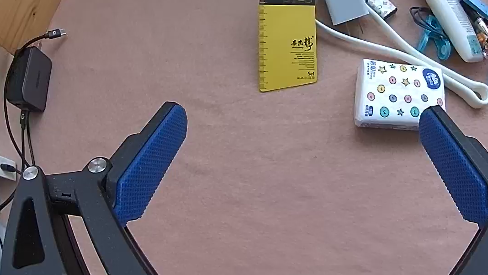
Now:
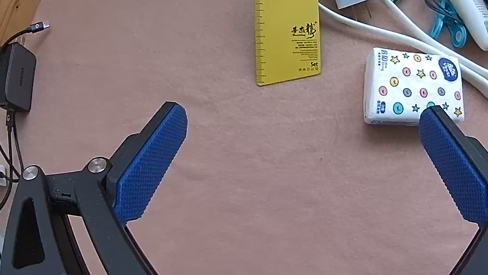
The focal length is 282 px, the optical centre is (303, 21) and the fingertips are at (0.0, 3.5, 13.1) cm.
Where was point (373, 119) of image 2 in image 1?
[362, 122]
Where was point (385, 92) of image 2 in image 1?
[372, 97]
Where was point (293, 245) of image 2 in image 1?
[288, 235]
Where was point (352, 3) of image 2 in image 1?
[346, 20]
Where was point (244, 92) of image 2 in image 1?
[247, 97]
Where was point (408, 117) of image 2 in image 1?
[394, 120]
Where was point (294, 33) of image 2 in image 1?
[294, 45]
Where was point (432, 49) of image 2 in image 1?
[417, 61]
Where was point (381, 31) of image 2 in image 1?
[372, 45]
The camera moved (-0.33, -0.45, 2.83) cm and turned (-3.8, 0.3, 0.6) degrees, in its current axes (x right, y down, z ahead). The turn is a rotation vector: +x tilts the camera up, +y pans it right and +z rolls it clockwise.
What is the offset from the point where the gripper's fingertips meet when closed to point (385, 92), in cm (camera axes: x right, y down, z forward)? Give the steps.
In image 1: (372, 97)
Lens distortion: small
Corrected for the turn = (372, 97) rotated by (3.8, -0.3, -0.6) degrees = (370, 76)
Parallax in y = 76 − 92 = -16 px
Pixels from centre = 76 − 21 = 55 px
Depth = (focal length × move down − pixels from centre × move ahead) ÷ parallax = (282 × (-0.45) − 55 × 2.83) ÷ (-16) = (-126.9 − 155.65) ÷ (-16) = -282.55 ÷ (-16) = 17.7 cm
Right of the camera ≈ 5.4 cm
Down from the camera ≈ 4.6 cm
Offset = (right, down, depth) − fingertips = (5.4, 4.6, 17.7) − (0.0, 3.5, 13.1) = (5.4, 1.1, 4.6) cm
Between the fingers? no
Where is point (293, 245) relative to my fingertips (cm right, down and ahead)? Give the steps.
In image 1: (288, 235)
Lens distortion: too large to triangulate
Depth ≈ 15.1 cm
Right of the camera ≈ -0.7 cm
Down from the camera ≈ 15.6 cm
Offset = (right, down, depth) − fingertips = (-0.7, 15.6, 15.1) − (0.0, 3.5, 13.1) = (-0.7, 12.1, 2.0) cm
Between the fingers? no
